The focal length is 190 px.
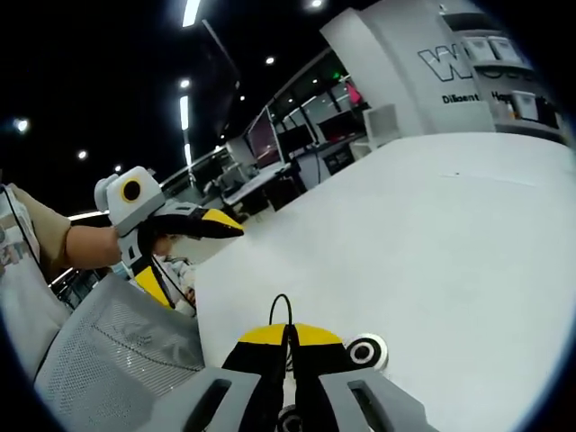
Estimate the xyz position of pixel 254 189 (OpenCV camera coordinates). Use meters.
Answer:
(-0.119, -0.127, 0.609)

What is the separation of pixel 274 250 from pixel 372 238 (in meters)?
0.198

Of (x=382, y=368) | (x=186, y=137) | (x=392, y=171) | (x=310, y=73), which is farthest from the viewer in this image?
(x=186, y=137)

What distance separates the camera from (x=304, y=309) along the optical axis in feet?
0.719

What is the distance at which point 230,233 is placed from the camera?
18.4 cm

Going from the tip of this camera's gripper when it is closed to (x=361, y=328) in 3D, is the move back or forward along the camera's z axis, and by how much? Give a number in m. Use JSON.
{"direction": "forward", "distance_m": 0.035}

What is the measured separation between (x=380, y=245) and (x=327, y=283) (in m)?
0.095

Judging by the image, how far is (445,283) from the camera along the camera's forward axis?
145mm

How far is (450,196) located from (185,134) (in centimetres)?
389.8

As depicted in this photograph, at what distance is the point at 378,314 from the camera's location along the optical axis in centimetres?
16.5

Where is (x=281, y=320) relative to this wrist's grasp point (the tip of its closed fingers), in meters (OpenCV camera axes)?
(-0.015, 0.053, 0.092)

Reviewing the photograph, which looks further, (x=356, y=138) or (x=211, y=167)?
(x=211, y=167)

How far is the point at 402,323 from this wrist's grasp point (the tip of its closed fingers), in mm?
107

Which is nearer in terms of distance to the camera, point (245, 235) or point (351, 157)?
point (245, 235)

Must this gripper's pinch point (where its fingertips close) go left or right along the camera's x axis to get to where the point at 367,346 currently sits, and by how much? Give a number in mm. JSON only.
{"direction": "right", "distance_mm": 58}

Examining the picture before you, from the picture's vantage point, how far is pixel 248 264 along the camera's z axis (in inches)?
15.20

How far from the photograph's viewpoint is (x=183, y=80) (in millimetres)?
1575

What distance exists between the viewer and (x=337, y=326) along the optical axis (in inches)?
6.96

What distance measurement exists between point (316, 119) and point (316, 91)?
22.95 inches

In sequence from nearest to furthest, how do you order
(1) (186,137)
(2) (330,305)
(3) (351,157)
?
(2) (330,305)
(3) (351,157)
(1) (186,137)

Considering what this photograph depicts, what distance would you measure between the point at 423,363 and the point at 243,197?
601 mm

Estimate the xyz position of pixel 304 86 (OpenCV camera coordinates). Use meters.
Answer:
(0.272, -2.715, 2.922)

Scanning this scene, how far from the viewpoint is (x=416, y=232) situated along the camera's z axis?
0.234m

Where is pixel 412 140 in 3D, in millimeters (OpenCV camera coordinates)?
(569, -408, 687)

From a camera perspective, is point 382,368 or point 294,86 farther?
point 294,86

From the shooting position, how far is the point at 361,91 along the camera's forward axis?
66.41 inches

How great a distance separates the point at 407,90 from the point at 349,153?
0.994 metres
